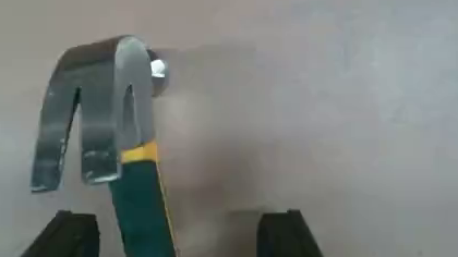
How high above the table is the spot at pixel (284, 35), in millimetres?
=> 0 mm
